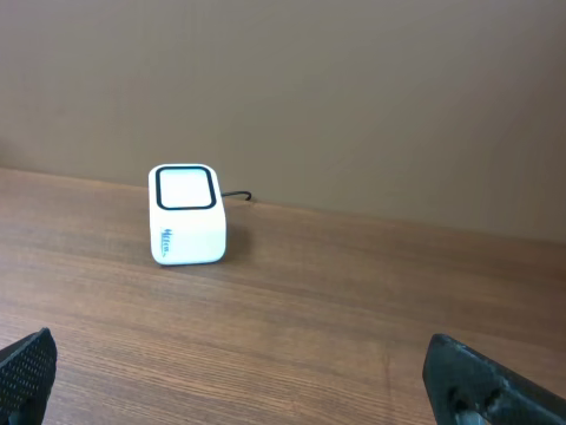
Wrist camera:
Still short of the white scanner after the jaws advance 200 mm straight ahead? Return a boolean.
true
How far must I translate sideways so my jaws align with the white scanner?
left 64 mm
